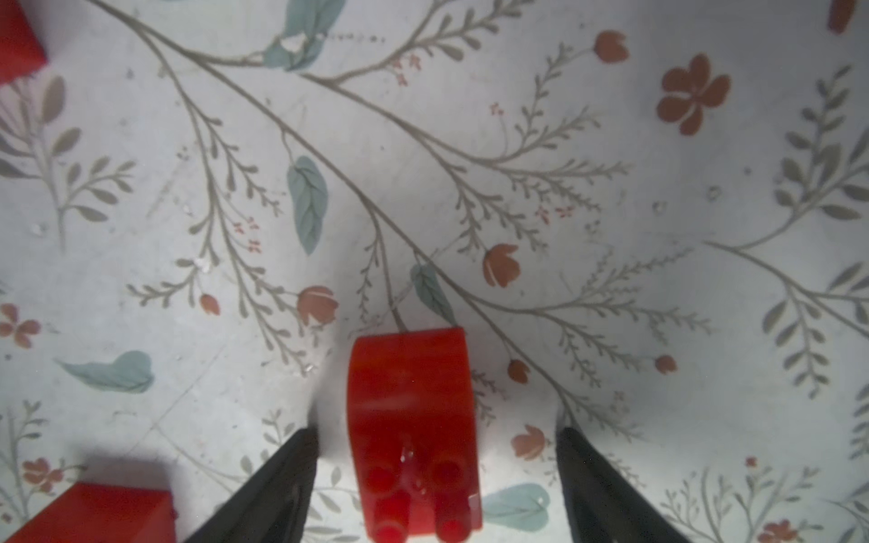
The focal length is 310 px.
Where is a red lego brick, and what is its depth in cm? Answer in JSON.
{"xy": [408, 387], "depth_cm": 7.6}
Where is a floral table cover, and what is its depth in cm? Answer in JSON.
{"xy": [580, 179], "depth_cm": 8.0}
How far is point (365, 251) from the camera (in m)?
0.084
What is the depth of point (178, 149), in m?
0.078
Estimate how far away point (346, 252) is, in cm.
8.4
